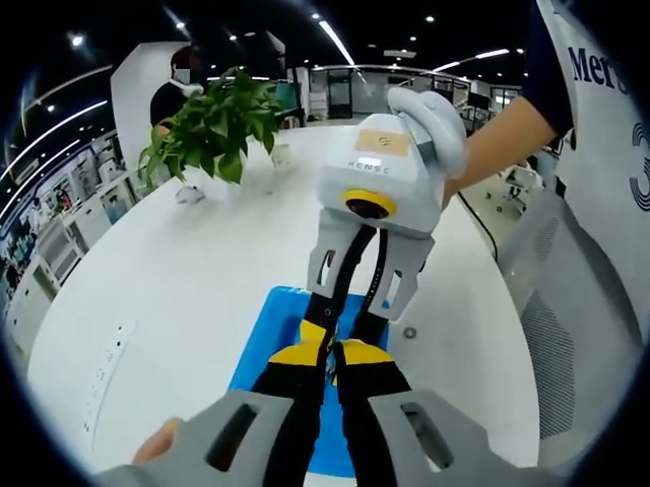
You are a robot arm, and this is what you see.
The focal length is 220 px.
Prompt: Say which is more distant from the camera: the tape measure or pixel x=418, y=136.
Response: no tape measure in this image

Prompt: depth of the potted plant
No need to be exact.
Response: approximately 33 cm

